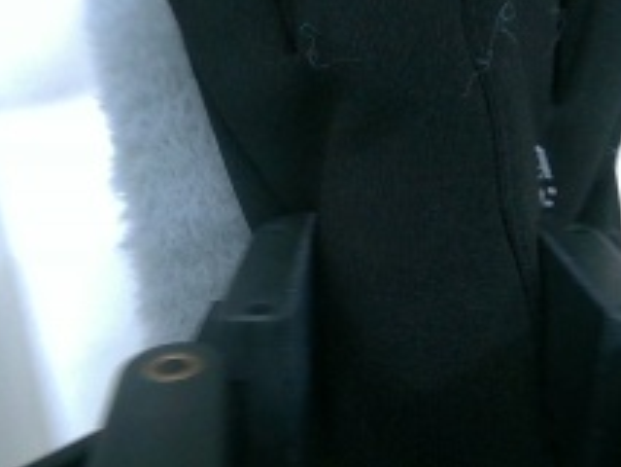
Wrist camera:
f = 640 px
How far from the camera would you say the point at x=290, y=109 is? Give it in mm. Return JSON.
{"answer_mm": 117}
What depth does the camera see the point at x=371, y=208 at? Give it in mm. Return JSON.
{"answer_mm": 102}
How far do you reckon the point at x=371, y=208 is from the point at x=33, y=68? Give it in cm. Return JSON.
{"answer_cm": 12.7}
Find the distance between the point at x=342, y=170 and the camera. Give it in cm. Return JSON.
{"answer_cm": 10.5}
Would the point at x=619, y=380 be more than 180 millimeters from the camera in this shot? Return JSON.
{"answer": false}
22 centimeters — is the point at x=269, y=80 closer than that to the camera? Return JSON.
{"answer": true}
